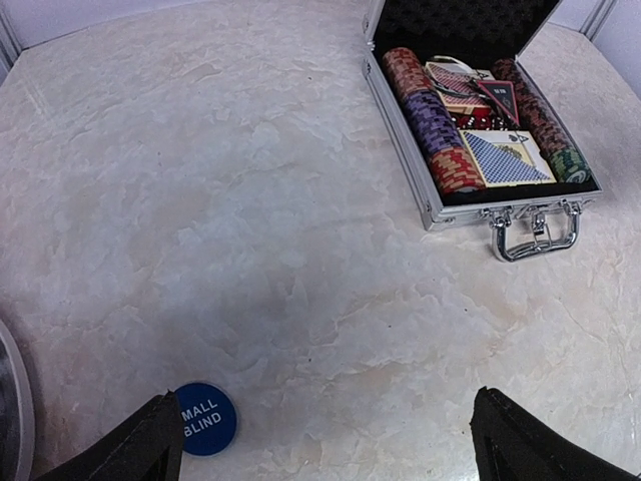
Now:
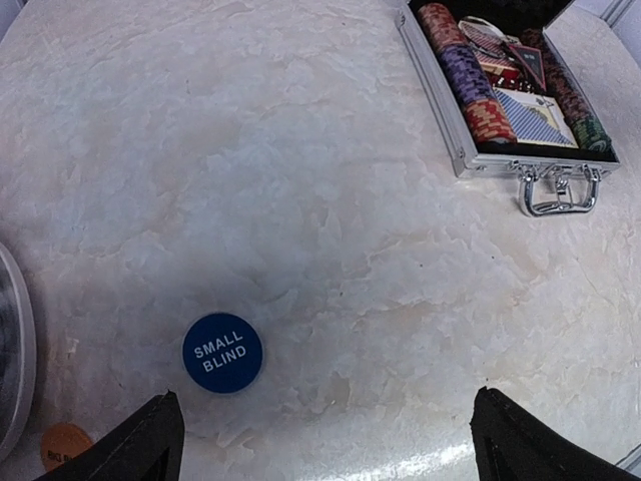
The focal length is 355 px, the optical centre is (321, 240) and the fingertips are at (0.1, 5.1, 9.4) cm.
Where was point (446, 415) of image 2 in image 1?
[421, 470]
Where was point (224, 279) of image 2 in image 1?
[198, 349]
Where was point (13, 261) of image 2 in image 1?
[8, 332]
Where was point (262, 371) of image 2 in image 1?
[238, 435]
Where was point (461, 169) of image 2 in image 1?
[429, 223]
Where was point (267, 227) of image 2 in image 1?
[237, 299]
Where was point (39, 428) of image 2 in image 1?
out of view
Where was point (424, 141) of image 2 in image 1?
[391, 196]
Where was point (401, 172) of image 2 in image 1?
[367, 233]
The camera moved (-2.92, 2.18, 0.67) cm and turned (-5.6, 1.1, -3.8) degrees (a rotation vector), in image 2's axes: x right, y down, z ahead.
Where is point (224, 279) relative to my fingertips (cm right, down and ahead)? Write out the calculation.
Match in image 1: (198, 349)
Lens distortion: too large to triangulate
Depth ~ 21.8 cm
Right of the camera = (x - centre x) * depth / focal length = (224 - 321) * 21.8 / 355 = -6.0 cm
Down from the camera = (y - centre y) * depth / focal length = (279 - 240) * 21.8 / 355 = 2.4 cm
Offset = (right, down, depth) - fingertips = (-6.0, 2.4, 21.8) - (0.1, 5.1, 9.4) = (-6.1, -2.7, 12.4) cm
Is that point where the fingertips would close? no
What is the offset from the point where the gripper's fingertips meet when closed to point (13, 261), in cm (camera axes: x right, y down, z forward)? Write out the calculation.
Match in image 1: (8, 332)
Lens distortion: too large to triangulate
Depth ~ 18.2 cm
Right of the camera ~ -21.6 cm
Down from the camera ~ 1.4 cm
Offset = (right, down, depth) - fingertips = (-21.6, 1.4, 18.2) - (0.1, 5.1, 9.4) = (-21.7, -3.7, 8.8) cm
Is that point where the fingertips would close? no
